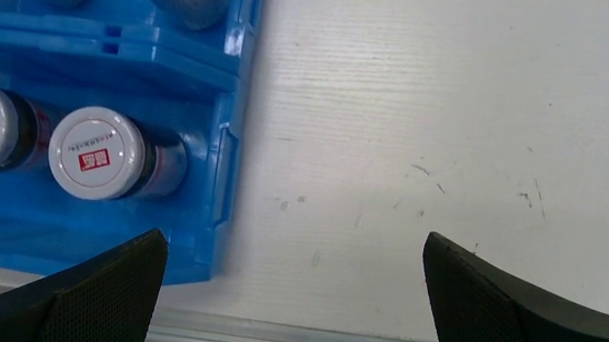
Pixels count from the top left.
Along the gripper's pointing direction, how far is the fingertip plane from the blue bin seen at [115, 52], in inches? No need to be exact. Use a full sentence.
To be level with the blue bin seen at [115, 52], the gripper must still advance 6 inches.

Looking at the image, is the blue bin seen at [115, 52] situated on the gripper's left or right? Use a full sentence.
In the photo, the blue bin seen at [115, 52] is found to the left of the gripper.

